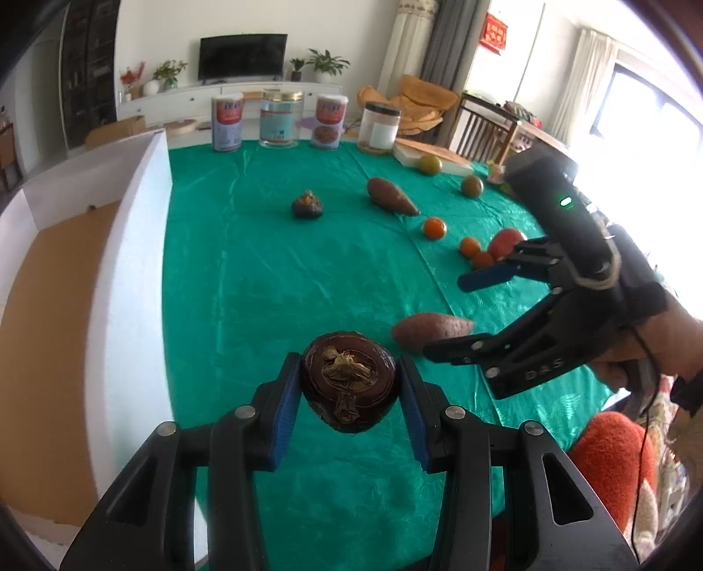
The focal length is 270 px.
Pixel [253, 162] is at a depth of 43.2 centimetres.
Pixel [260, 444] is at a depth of 6.7 centimetres.
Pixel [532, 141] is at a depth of 227.9 centimetres.
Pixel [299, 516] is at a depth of 13.4 centimetres.
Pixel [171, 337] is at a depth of 20.0 centimetres.
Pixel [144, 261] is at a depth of 17.9 centimetres.
